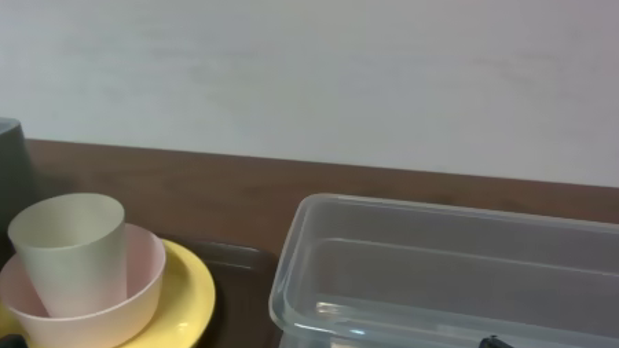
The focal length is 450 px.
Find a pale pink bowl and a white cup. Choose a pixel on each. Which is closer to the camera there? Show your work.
Pale pink bowl: at (90, 333), depth ≈ 29.5 cm
White cup: at (68, 230), depth ≈ 32.5 cm
Compare the depths: 29.5 < 32.5
Closer to the camera: pale pink bowl
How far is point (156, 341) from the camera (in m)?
0.32
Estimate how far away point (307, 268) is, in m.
0.30
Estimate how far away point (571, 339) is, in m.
0.32
